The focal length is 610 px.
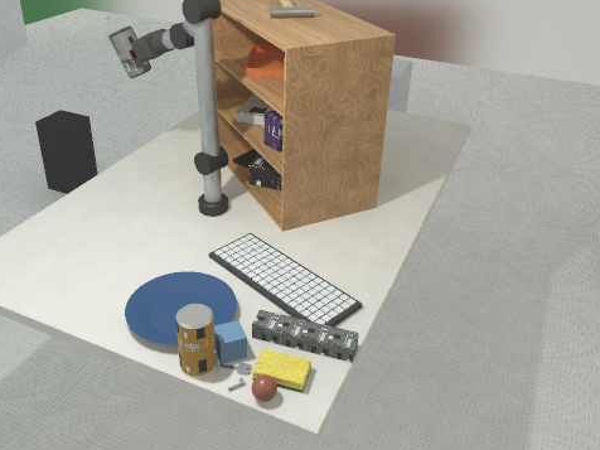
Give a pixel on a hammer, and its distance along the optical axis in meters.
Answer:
(288, 8), 1.487 meters

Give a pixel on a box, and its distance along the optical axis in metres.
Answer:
[305,335], 1.176 metres

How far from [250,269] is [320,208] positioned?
28.4 cm

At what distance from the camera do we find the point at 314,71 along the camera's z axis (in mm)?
1344

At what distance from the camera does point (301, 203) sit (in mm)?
1522

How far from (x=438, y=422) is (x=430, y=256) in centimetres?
95.0

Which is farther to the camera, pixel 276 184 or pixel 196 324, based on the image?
pixel 276 184

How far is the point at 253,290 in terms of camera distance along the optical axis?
1.341 metres

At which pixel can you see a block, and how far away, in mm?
(230,342), 1135 mm

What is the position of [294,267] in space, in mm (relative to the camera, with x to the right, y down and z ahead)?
(-14, 96, 1388)

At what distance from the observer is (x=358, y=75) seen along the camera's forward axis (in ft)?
4.608

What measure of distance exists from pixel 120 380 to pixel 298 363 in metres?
1.252

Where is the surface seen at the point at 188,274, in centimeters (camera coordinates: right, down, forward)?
(-24.6, 10.7, 134.6)

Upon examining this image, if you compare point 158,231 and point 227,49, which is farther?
point 227,49

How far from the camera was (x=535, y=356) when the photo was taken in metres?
2.359

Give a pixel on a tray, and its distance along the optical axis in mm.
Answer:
[265,61], 1680 mm

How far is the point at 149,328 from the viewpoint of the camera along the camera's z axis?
1217 millimetres

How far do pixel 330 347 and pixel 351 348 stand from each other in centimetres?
3.9

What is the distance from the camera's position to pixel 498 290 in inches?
105.48

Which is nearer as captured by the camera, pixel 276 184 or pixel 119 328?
pixel 119 328

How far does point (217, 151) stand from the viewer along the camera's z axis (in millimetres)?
1509
